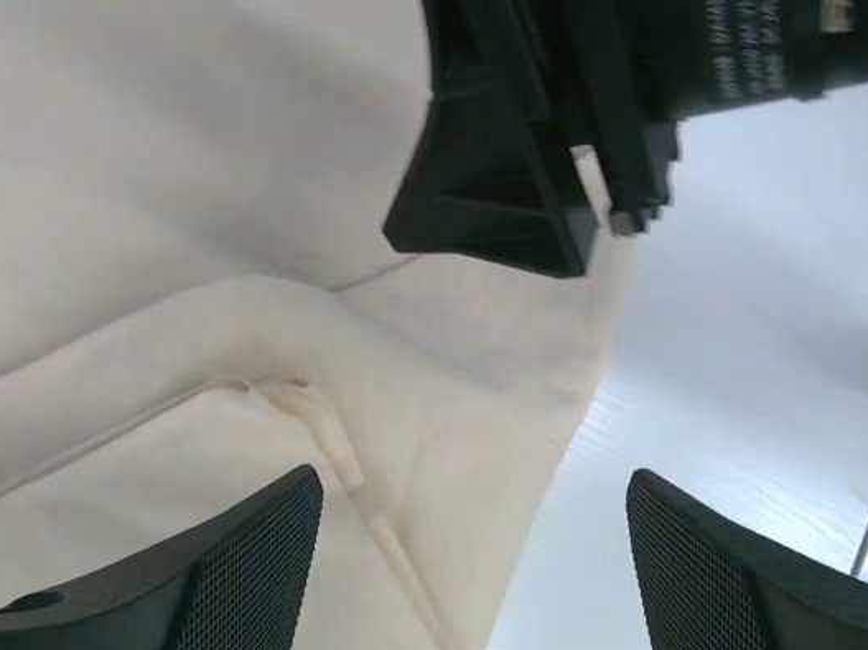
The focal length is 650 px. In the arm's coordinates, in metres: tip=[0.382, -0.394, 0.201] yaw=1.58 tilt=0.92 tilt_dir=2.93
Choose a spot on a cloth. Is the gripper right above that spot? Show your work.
Cloth: at (172, 173)
Where the gripper would land: (380, 451)
Error right in the image ≈ -0.094 m
Error up in the image ≈ 0.125 m
Image right, in the arm's axes = (cos(yaw), sin(yaw)) = (cos(1.58), sin(1.58)) = (-0.009, 1.000)
Image up, in the arm's axes = (-sin(yaw), cos(yaw)) = (-1.000, -0.009)
Move = error right × image right + error up × image up = -0.094 × (-0.009, 1.000) + 0.125 × (-1.000, -0.009) = (-0.124, -0.095) m
Goal = tip + move = (0.382, -0.394) + (-0.124, -0.095) = (0.258, -0.489) m
Distance to move = √((-0.124)² + (-0.095)²) = 0.156 m
Lined up (within 0.02 m)? 0.156 ≥ 0.02, so no
